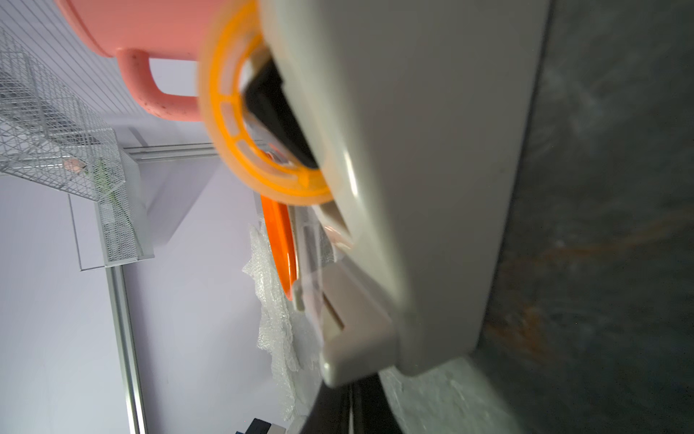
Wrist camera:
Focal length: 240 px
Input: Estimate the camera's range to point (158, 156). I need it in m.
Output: That's 0.702 metres.
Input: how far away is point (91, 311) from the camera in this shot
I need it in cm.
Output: I'd estimate 62.6 centimetres.
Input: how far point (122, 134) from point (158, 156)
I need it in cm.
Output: approx 10.5 centimetres
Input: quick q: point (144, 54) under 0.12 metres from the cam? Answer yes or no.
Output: No.
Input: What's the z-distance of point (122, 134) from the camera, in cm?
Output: Somewhere near 60.2 centimetres.
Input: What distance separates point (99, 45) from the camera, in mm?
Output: It's about 135 millimetres away.
